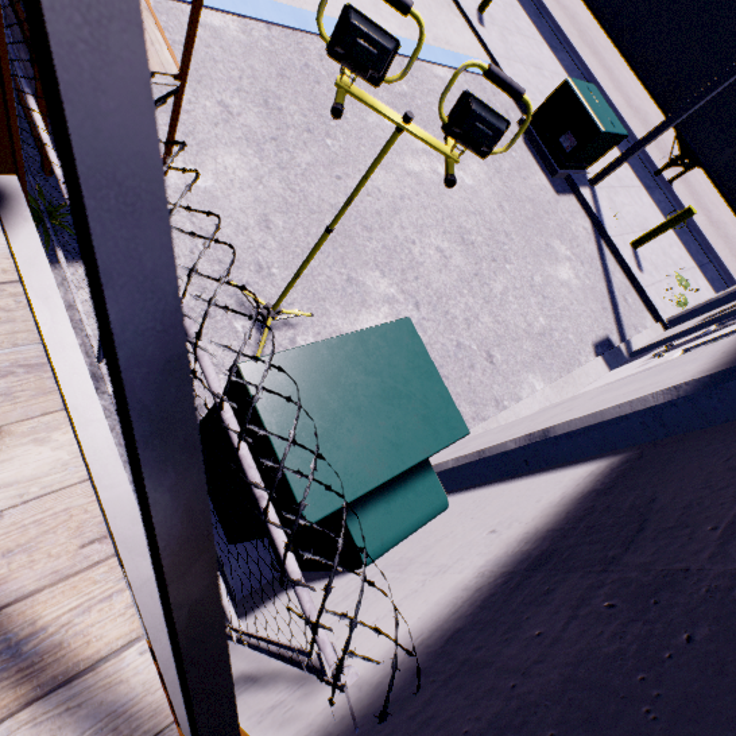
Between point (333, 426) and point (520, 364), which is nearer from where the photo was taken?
point (333, 426)

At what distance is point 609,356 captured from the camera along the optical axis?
743 cm

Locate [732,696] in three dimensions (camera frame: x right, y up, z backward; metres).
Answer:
(0.56, -0.51, -0.70)

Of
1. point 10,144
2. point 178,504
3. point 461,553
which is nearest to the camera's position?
point 178,504

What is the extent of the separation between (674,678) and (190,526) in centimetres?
86

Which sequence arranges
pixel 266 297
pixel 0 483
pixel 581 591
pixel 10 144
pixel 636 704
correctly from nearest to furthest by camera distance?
1. pixel 636 704
2. pixel 0 483
3. pixel 581 591
4. pixel 10 144
5. pixel 266 297

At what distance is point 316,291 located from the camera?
15.4 feet

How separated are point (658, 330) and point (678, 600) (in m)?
9.46

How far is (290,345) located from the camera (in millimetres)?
4252

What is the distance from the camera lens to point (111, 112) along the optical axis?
0.40m

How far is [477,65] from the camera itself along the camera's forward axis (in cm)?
226

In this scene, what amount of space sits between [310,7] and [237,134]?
3653 millimetres

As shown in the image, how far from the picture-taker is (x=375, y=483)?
7.60ft

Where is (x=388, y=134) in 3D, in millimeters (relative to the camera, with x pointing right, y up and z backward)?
(307, 3633, -6721)

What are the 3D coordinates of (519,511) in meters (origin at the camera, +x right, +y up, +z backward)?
(0.70, -0.67, -2.06)

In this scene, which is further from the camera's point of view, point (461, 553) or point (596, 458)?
point (596, 458)

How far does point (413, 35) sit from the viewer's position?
8.49 m

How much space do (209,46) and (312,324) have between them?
157 inches

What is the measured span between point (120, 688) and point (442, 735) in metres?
0.73

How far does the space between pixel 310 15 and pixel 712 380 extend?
7.85 metres

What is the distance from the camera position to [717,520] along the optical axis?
122cm

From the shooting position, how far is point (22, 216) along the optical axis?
1.35 meters

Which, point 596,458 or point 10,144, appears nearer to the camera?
point 10,144
